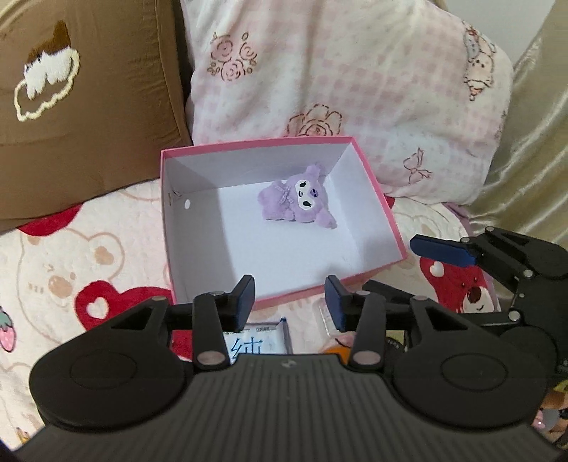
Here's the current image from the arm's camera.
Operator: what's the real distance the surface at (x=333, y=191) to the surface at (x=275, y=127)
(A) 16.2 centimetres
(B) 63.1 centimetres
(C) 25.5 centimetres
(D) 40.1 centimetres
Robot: (A)
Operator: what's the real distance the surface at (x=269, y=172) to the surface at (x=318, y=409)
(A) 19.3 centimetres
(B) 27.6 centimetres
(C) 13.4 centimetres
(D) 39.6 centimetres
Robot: (D)
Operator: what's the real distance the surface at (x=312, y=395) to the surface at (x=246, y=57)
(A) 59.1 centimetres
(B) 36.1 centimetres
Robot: (B)
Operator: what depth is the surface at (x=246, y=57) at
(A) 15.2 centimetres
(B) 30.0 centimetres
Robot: (B)
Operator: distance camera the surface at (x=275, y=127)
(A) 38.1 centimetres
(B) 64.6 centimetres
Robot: (A)
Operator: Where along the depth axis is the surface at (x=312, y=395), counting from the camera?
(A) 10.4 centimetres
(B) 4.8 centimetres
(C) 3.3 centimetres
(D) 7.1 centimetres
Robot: (B)
